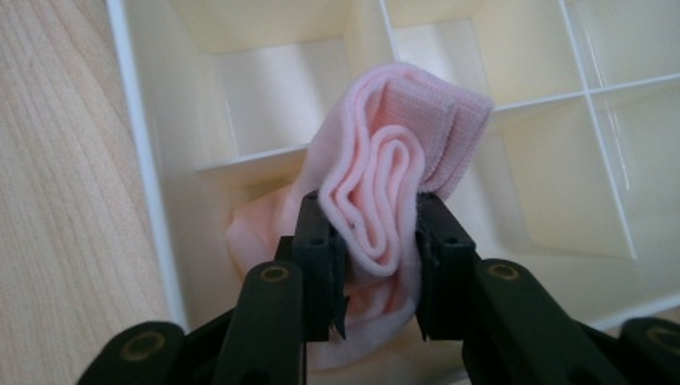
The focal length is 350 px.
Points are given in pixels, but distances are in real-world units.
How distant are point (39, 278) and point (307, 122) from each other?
0.12m

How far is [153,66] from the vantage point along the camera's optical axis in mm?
79

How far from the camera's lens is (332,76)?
0.501ft

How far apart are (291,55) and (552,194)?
123 millimetres

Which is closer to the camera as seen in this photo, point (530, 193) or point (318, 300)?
point (318, 300)

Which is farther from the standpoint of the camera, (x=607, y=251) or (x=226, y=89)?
(x=226, y=89)

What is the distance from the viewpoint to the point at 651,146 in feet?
0.51

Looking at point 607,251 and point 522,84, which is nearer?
point 607,251

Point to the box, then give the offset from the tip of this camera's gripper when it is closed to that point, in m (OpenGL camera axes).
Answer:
[146, 161], offset (-0.045, 0.012, 0.046)

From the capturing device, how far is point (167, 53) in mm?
95

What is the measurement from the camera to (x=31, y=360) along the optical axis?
127mm

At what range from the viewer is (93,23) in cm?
14.2

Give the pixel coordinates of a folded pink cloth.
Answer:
(393,169)

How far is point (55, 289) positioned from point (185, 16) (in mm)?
112

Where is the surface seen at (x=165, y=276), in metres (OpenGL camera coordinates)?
(-0.032, -0.016, -0.065)

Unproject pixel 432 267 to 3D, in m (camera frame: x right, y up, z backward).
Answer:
(0.019, -0.015, -0.071)

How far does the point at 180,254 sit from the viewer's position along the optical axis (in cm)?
7.0

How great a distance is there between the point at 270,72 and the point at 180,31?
4.0 cm

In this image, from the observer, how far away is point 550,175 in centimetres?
13.8
